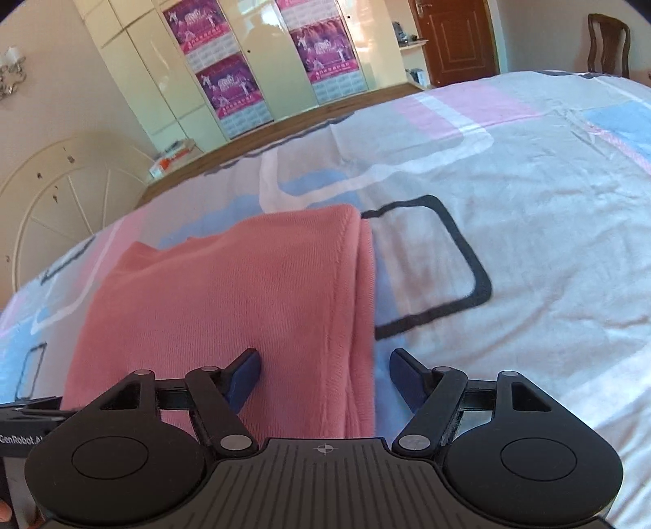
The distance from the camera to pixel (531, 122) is 237 millimetres.
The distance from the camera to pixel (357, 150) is 300 millimetres.
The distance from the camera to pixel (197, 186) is 409 millimetres.
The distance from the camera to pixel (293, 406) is 134 millimetres.
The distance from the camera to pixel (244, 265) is 191 millimetres.
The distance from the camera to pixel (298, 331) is 153 millimetres.
